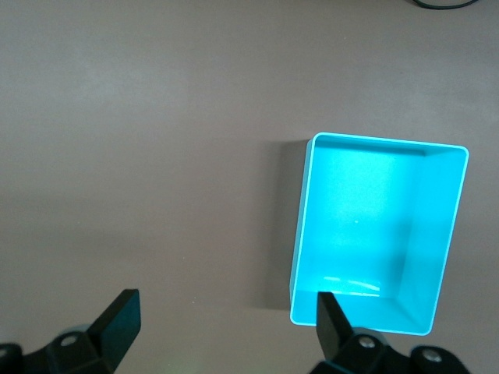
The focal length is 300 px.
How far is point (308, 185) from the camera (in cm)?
47.2
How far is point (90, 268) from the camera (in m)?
0.599
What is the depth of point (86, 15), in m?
0.519
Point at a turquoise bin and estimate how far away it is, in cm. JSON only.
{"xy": [380, 227], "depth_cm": 57.9}
